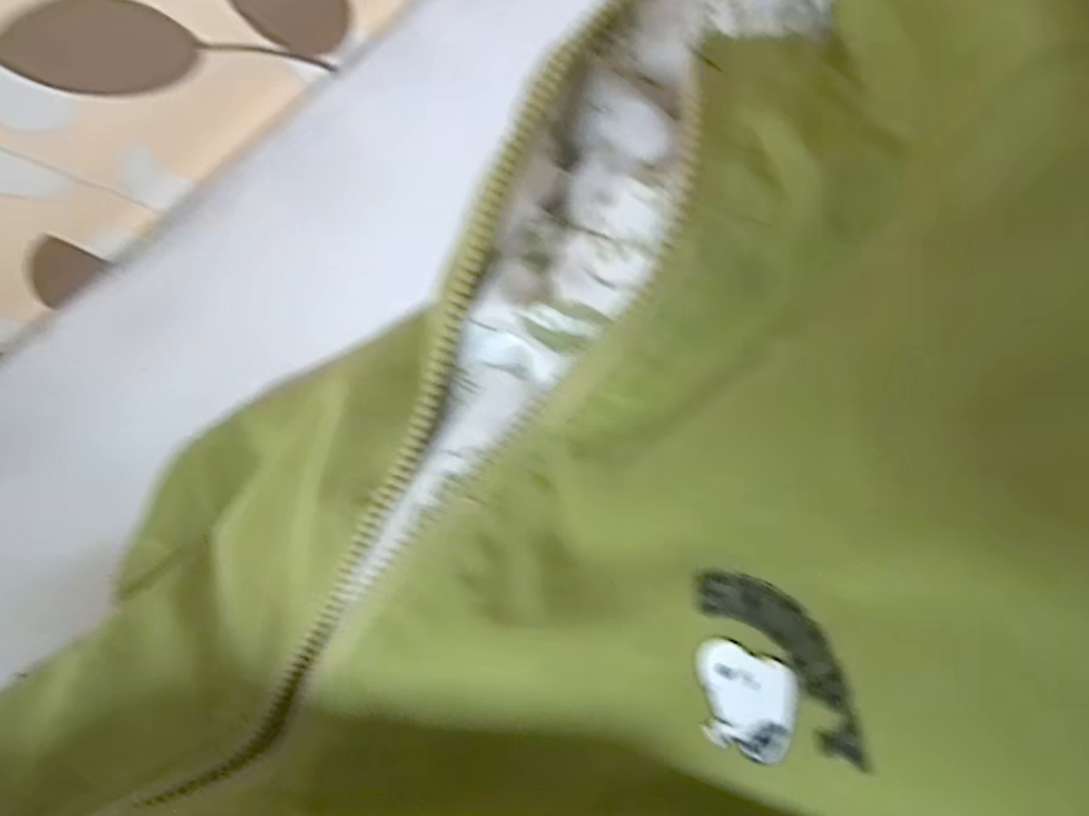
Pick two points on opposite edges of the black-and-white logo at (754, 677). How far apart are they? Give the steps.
Physical span ≈ 3.6 cm
Endpoints: (702, 687), (838, 662)
Apparent span = √((838 - 702)² + (687 - 662)²) = 138 px
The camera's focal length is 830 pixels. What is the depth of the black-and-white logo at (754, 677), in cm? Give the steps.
Distance from the camera = focal length · physical span / apparent span = 830 · 3.6 / 138 = 21.7 cm
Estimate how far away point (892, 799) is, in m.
0.18
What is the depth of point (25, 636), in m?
0.55
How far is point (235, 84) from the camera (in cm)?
51.1
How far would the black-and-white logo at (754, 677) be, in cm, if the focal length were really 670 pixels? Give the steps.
Distance from the camera = focal length · physical span / apparent span = 670 · 3.6 / 138 = 17.5 cm
